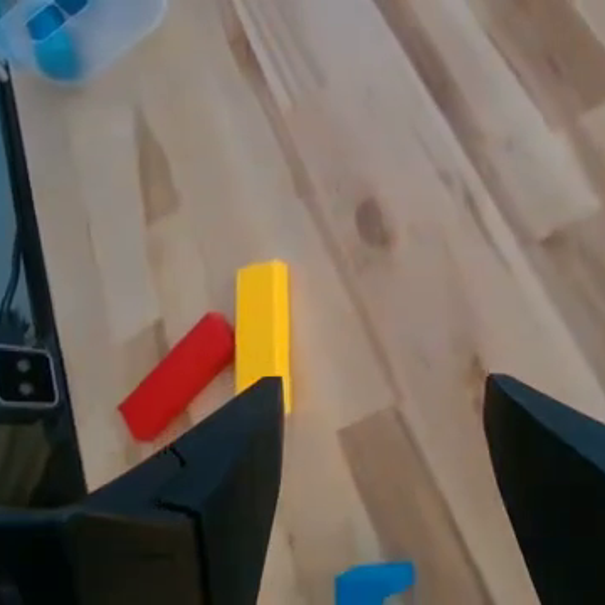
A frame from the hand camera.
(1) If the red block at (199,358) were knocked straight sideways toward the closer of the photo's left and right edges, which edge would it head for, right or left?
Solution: left
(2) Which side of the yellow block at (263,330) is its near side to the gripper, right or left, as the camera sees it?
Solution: right
